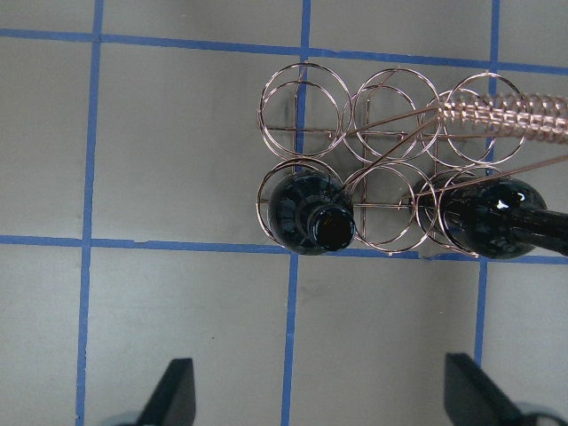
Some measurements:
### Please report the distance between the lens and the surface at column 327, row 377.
The surface at column 327, row 377 sits about 19.7 inches away.

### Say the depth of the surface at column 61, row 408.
Looks like 18.9 inches.

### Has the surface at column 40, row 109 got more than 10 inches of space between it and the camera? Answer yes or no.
Yes

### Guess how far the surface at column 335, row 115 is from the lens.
It's about 19.5 inches away.

